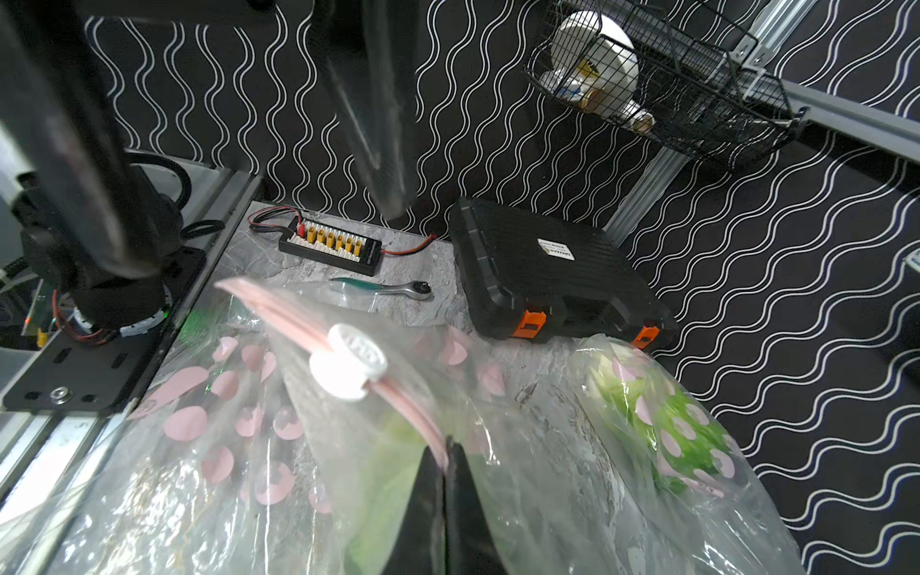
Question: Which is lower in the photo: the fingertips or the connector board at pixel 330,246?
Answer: In the photo, the fingertips appear lower than the connector board at pixel 330,246.

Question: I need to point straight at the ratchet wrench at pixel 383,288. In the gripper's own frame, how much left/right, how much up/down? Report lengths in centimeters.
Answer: Shift 9.5 cm to the left and 12.9 cm down.

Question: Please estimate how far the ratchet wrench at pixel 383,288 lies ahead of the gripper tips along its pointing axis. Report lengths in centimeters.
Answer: 35.0 cm from the fingertips.

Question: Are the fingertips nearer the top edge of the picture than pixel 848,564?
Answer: Yes.

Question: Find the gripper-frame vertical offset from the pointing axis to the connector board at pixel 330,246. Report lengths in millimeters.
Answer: It's 81 mm down.

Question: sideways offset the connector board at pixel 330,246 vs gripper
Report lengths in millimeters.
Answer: 174 mm to the left, more or less.

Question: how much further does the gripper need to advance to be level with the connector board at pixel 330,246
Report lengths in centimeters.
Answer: 38.2 cm in the pointing direction.

